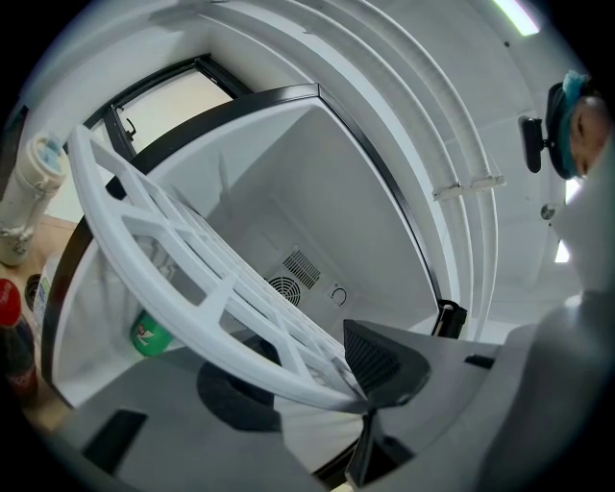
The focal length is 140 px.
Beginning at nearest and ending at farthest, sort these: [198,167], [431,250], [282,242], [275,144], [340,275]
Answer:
1. [198,167]
2. [275,144]
3. [282,242]
4. [340,275]
5. [431,250]

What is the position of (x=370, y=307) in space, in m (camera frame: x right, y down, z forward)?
(0.145, 0.145, 0.318)

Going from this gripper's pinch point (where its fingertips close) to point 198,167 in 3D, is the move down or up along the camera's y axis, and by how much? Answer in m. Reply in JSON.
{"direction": "up", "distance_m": 0.108}

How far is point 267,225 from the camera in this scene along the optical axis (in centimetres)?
28.4

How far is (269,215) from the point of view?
11.28 inches

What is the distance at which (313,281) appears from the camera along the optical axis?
1.053ft

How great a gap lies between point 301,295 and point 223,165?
274mm

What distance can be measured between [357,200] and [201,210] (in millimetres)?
175

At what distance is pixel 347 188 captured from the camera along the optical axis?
162 millimetres

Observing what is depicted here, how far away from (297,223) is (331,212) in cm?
10.9

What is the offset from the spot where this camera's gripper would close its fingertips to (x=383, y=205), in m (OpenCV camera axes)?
(0.074, -0.099, 0.037)

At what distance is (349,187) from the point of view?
0.522 ft

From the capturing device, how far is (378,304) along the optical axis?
308 millimetres

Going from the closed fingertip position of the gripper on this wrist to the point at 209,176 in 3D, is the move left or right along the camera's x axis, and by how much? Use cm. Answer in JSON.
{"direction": "left", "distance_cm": 8.9}

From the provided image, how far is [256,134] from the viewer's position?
9.4 centimetres

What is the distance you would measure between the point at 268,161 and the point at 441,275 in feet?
5.186

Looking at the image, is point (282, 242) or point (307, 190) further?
point (282, 242)

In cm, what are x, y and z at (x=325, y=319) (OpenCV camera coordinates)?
(3.8, 17.7, 32.8)

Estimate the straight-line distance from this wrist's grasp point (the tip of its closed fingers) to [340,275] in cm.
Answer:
24.7

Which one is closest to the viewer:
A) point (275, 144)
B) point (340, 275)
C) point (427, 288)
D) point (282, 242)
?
point (275, 144)

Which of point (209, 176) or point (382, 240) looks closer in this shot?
point (209, 176)

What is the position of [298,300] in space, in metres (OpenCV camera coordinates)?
(-0.024, 0.114, 0.296)

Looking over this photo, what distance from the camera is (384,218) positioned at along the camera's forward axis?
0.520 ft

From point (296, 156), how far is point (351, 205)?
3.64 inches

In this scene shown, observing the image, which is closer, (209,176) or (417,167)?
(209,176)

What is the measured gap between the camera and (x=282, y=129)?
11.2 cm

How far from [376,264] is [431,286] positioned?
0.097 m
